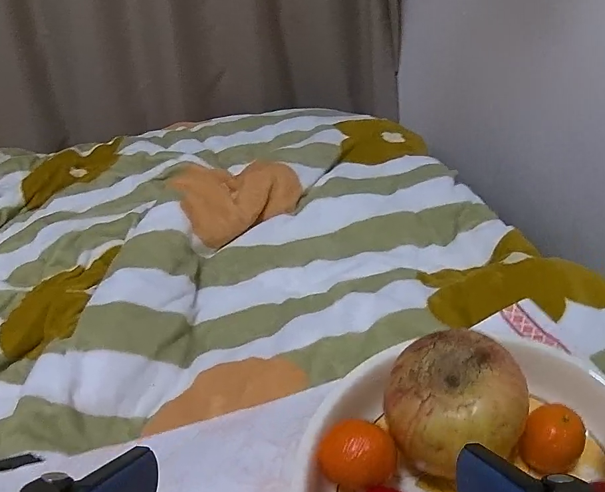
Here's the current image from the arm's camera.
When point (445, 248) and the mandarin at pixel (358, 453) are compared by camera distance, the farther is point (445, 248).
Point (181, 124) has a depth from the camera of 46 inches.
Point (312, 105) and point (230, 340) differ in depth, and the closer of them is point (230, 340).
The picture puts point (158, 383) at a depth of 20 inches.
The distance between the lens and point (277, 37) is 50 inches.
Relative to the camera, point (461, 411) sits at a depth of 8 inches.
